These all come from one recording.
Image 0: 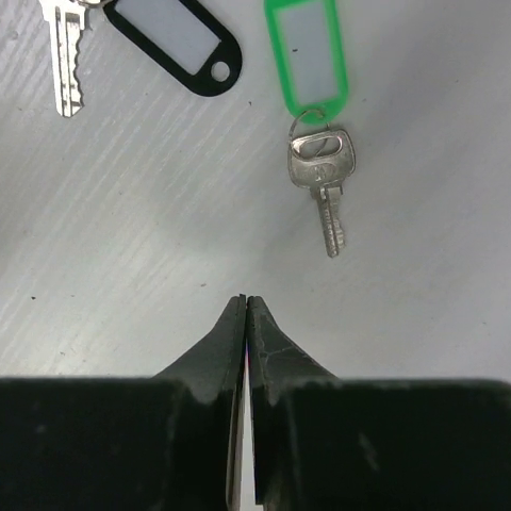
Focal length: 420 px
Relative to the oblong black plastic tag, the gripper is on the right.
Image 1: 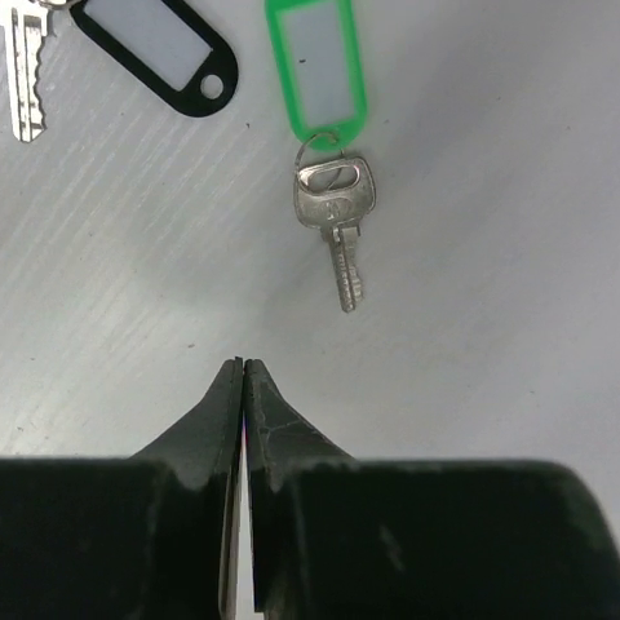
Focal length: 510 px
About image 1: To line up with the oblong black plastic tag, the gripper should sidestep left.
